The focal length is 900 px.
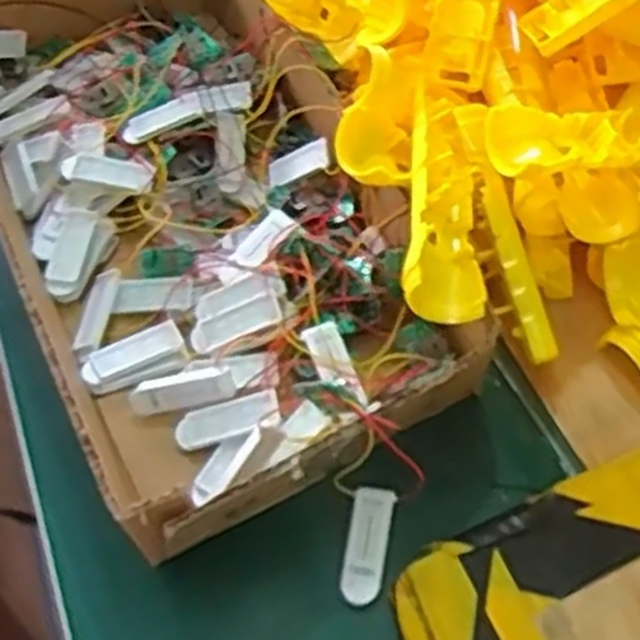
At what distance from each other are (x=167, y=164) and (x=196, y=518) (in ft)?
0.864

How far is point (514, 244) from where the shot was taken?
538 mm

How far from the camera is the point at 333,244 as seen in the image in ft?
1.834

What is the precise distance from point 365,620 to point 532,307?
19.2 centimetres

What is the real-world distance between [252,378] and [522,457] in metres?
0.164

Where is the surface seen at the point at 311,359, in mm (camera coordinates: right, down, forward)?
(-4, 20, 533)

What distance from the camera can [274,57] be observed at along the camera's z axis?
0.606 m

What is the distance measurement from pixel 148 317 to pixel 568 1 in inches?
13.23

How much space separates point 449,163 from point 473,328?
114 mm

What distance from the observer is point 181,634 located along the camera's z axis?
493 mm

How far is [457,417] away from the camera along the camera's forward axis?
55.9 cm

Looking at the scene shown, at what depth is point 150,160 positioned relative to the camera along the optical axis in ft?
2.004

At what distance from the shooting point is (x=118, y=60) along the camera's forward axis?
0.672m

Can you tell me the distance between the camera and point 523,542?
499 mm

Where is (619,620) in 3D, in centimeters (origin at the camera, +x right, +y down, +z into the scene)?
(15.3, 14.9, 47.5)

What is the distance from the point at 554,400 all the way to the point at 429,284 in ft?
0.372

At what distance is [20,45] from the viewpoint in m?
0.672

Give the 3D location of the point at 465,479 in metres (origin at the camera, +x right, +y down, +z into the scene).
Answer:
(0.084, 0.088, 0.528)
